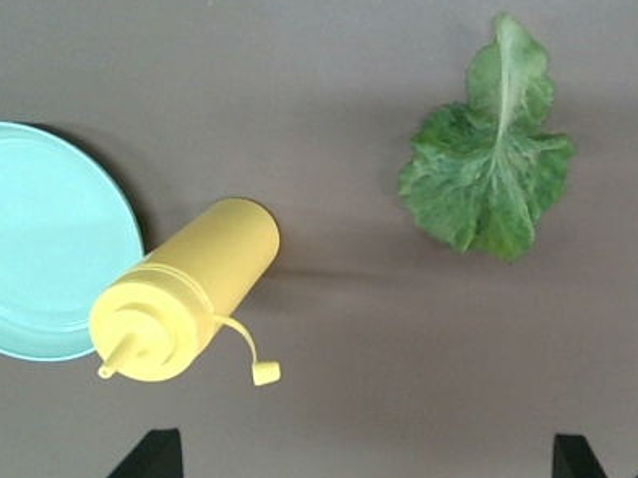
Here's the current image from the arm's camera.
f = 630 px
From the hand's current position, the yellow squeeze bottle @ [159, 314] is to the left.
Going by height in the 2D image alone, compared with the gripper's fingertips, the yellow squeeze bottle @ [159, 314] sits higher.
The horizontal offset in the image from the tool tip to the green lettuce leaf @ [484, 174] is 6.4 cm to the right.
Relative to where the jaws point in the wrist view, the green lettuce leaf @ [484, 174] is 5.7 cm up.
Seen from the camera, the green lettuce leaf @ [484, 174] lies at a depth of 45.5 cm.
